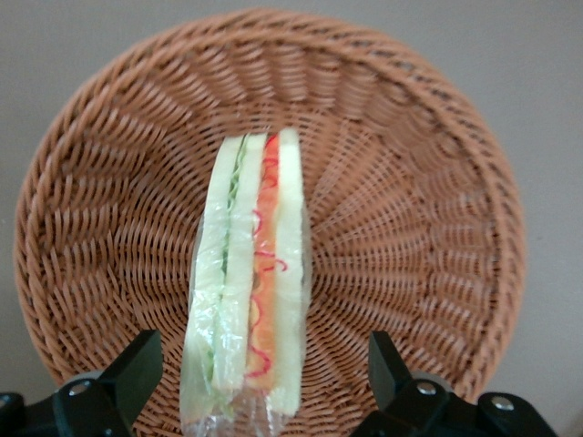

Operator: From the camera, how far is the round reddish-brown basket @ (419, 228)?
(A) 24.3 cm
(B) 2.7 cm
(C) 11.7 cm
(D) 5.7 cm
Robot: (A)
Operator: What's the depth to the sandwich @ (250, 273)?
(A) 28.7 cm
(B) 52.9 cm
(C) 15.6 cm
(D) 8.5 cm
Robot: (C)
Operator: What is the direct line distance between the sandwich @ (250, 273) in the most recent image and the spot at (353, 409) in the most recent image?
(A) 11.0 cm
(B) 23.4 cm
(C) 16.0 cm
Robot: (C)
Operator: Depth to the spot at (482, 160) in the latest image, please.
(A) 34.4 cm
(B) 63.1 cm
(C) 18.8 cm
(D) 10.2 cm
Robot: (C)
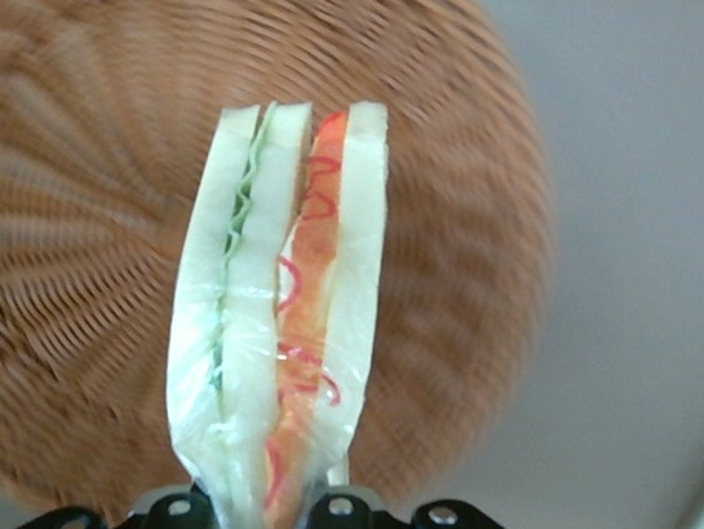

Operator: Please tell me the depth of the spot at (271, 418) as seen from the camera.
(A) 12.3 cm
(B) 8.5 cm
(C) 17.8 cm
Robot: (A)
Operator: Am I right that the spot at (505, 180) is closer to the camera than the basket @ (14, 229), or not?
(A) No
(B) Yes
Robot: (B)
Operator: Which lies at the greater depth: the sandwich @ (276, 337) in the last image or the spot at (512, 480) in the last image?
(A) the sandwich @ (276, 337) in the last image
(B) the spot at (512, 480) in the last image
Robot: (B)
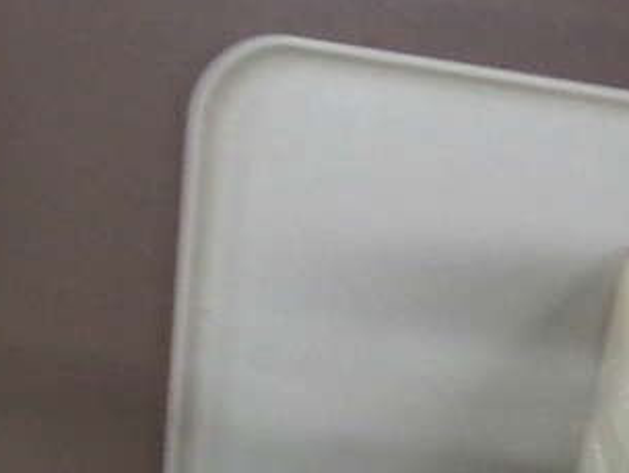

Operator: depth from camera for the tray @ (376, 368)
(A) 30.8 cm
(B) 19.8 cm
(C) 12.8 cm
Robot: (A)
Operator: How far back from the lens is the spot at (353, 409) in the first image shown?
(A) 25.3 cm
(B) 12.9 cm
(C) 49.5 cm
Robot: (A)
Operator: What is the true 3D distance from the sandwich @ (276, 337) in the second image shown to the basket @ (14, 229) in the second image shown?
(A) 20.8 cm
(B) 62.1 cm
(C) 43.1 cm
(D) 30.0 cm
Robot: (A)
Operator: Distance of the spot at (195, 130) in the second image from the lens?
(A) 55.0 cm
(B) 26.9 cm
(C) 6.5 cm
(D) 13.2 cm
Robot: (B)
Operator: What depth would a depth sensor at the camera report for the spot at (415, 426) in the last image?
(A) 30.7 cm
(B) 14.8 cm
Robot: (A)
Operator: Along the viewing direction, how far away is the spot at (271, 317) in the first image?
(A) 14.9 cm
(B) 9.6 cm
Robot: (A)
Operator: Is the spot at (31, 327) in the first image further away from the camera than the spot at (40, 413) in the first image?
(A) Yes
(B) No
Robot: (A)
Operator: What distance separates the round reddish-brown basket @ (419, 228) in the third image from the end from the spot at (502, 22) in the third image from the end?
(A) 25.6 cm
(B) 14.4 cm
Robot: (B)
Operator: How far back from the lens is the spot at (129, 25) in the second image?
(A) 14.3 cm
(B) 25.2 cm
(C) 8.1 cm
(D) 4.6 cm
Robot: (B)
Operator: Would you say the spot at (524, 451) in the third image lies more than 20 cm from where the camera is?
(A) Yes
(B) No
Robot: (A)
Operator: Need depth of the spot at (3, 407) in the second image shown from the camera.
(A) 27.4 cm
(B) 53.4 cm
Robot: (A)
